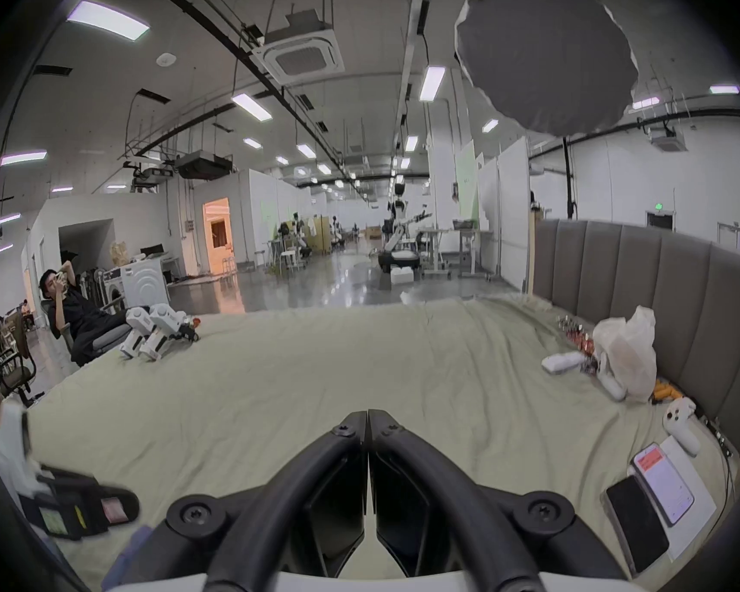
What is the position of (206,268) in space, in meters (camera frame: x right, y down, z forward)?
(-4.916, -0.864, 6.327)

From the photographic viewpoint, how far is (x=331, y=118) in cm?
606.8

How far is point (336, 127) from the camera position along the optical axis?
6434 mm

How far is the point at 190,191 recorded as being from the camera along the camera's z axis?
583.7cm

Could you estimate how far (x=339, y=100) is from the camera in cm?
533.3

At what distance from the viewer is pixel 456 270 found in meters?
3.960

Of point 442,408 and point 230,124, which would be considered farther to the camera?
point 230,124

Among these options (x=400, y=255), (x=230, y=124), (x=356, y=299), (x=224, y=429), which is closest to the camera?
(x=224, y=429)

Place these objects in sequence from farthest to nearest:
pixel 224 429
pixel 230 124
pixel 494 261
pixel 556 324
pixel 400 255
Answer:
1. pixel 230 124
2. pixel 400 255
3. pixel 494 261
4. pixel 556 324
5. pixel 224 429

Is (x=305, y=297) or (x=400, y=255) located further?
(x=400, y=255)

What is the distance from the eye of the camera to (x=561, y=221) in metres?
0.724

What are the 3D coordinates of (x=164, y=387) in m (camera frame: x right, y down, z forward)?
(-0.547, 0.233, 0.466)

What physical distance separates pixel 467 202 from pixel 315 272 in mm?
3229

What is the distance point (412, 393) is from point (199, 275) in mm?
7738

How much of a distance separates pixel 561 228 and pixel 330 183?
7.008m

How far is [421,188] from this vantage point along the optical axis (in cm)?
660.7

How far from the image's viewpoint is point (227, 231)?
6.422m

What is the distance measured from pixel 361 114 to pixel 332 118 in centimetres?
87.0

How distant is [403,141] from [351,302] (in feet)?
19.607

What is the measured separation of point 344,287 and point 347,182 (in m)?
4.487

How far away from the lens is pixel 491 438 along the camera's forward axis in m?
0.316

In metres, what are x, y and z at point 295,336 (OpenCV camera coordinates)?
(-0.244, 0.133, 0.771)

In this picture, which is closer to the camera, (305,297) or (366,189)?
(305,297)
